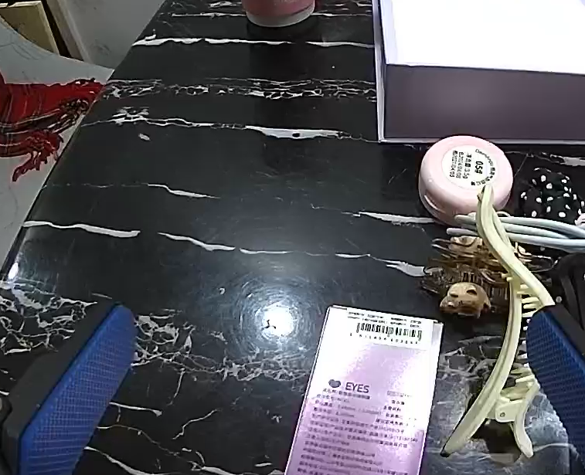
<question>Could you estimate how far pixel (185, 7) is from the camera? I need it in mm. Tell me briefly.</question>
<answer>386 mm.</answer>
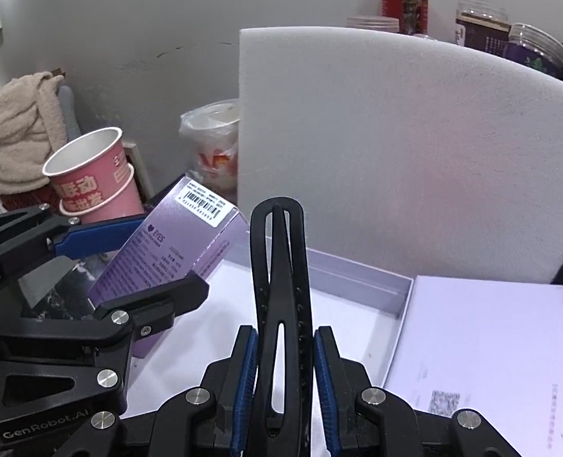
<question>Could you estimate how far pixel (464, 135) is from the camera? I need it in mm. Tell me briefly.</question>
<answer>187 mm.</answer>
